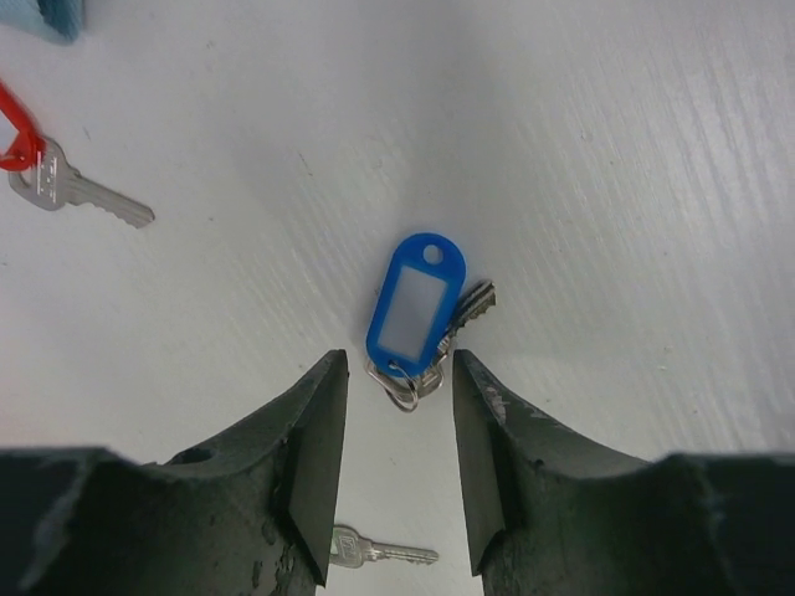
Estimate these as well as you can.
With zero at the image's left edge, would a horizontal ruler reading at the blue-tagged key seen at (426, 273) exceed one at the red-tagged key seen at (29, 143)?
yes

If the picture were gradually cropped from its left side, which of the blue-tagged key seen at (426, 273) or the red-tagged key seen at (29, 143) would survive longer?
the blue-tagged key

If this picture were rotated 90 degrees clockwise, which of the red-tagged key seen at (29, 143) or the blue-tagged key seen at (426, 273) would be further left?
the blue-tagged key

